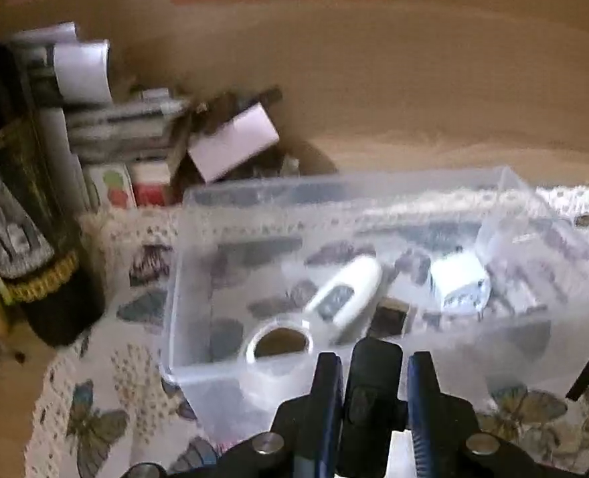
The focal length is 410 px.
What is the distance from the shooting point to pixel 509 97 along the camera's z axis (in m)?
0.396

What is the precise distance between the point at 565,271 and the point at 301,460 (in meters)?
0.246

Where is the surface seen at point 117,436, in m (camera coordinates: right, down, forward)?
(-0.109, 0.111, 0.206)

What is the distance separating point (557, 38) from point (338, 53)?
25.2cm

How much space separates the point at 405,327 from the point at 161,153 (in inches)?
8.46

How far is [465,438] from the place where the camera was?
7.6 centimetres

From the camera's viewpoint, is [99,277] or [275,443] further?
[99,277]

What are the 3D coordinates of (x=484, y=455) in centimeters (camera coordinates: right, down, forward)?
(3.6, 4.3, 6.6)

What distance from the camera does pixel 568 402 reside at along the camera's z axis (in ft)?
0.661

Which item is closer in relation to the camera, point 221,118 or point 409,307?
point 409,307

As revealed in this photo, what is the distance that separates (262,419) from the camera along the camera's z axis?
192mm

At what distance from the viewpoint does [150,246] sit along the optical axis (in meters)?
0.320

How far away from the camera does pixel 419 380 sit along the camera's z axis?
0.099 m

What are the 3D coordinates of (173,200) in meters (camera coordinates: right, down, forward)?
(-0.098, -0.031, 0.318)

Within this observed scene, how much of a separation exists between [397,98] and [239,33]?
17.0 centimetres

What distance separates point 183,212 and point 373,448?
0.653 feet

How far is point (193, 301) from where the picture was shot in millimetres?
236

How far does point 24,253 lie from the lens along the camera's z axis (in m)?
0.225

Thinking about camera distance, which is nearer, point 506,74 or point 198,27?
point 198,27

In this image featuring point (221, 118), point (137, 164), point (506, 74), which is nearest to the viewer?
point (137, 164)

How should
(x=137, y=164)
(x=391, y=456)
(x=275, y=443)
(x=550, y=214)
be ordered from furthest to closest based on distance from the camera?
(x=137, y=164) > (x=550, y=214) > (x=391, y=456) > (x=275, y=443)

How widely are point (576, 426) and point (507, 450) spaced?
0.189m

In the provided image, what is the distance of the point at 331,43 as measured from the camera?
357mm
